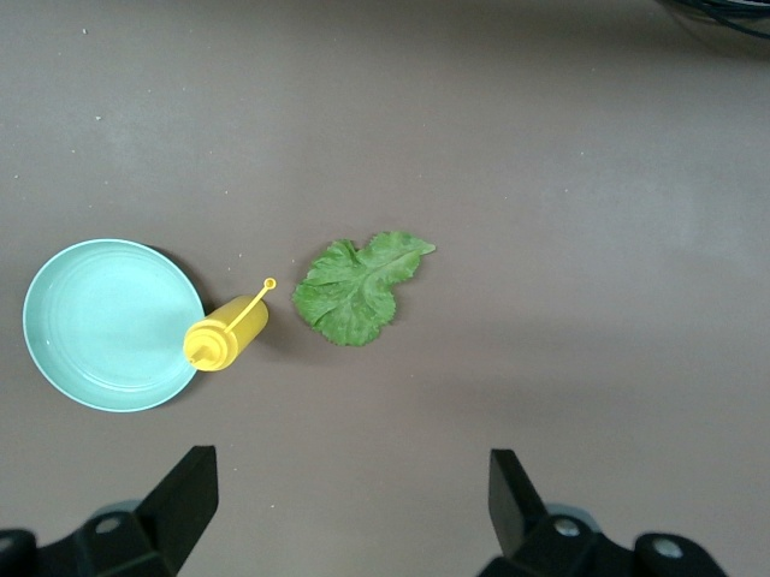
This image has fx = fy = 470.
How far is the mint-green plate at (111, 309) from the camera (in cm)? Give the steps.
True size ≈ 19.7 cm
Edges: (99, 408), (123, 240)
Size in pixels = √((123 − 99)² + (408 − 240)²) = 170 px
Depth = focal length × true size ÷ size in pixels = 470 × 19.7 ÷ 170 = 54.5 cm
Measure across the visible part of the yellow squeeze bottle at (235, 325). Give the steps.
True size ≈ 4.3 cm
Edges: (222, 306), (247, 343)
Size in pixels = √((247 − 222)² + (343 − 306)²) = 45 px
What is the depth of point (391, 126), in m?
0.52
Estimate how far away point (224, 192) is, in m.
0.52
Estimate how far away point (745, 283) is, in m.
0.57
